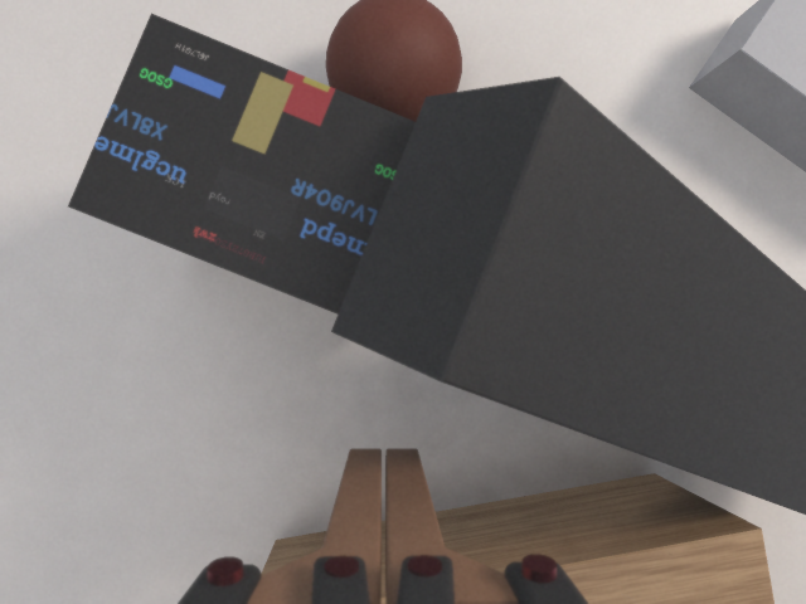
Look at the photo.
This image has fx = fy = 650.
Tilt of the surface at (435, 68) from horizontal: 39°
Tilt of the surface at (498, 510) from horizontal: 90°
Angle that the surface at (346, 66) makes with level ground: 48°
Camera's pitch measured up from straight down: 4°
